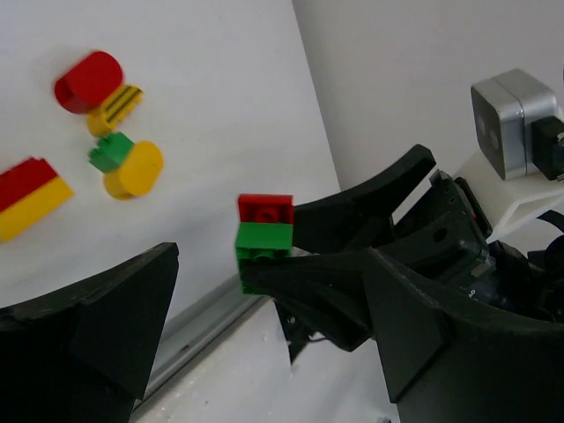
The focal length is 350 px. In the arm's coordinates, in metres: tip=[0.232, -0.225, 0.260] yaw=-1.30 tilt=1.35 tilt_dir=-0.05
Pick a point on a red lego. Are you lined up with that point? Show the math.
Red lego: pixel (257, 207)
Where the gripper would land if lowered vertically: (31, 283)
Error right in the image ≈ 0.031 m
Error up in the image ≈ 0.035 m
Image right, in the arm's axes = (cos(yaw), sin(yaw)) = (cos(-1.30), sin(-1.30)) = (0.267, -0.964)
Image up, in the arm's axes = (-sin(yaw), cos(yaw)) = (0.964, 0.267)
Move = error right × image right + error up × image up = 0.031 × (0.267, -0.964) + 0.035 × (0.964, 0.267) = (0.042, -0.021) m
Goal = tip + move = (0.232, -0.225) + (0.042, -0.021) = (0.274, -0.246) m
Distance to move = √(0.042² + (-0.021)²) = 0.047 m
Lined up (within 0.02 m)? 0.047 ≥ 0.02, so no
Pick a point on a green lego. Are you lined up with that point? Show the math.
Green lego: pixel (115, 147)
Where the gripper would land if lowered vertically: (31, 283)
Error right in the image ≈ 0.032 m
Error up in the image ≈ 0.130 m
Image right, in the arm's axes = (cos(yaw), sin(yaw)) = (cos(-1.30), sin(-1.30)) = (0.267, -0.964)
Image up, in the arm's axes = (-sin(yaw), cos(yaw)) = (0.964, 0.267)
Move = error right × image right + error up × image up = 0.032 × (0.267, -0.964) + 0.130 × (0.964, 0.267) = (0.134, 0.004) m
Goal = tip + move = (0.232, -0.225) + (0.134, 0.004) = (0.366, -0.221) m
Distance to move = √(0.134² + 0.004²) = 0.134 m
Lined up (within 0.02 m)? 0.134 ≥ 0.02, so no
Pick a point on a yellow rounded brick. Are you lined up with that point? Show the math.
Yellow rounded brick: pixel (134, 178)
Where the gripper would land if lowered vertically: (31, 283)
Error right in the image ≈ 0.057 m
Error up in the image ≈ 0.108 m
Image right, in the arm's axes = (cos(yaw), sin(yaw)) = (cos(-1.30), sin(-1.30)) = (0.267, -0.964)
Image up, in the arm's axes = (-sin(yaw), cos(yaw)) = (0.964, 0.267)
Move = error right × image right + error up × image up = 0.057 × (0.267, -0.964) + 0.108 × (0.964, 0.267) = (0.119, -0.026) m
Goal = tip + move = (0.232, -0.225) + (0.119, -0.026) = (0.351, -0.251) m
Distance to move = √(0.119² + (-0.026)²) = 0.122 m
Lined up (within 0.02 m)? 0.122 ≥ 0.02, so no
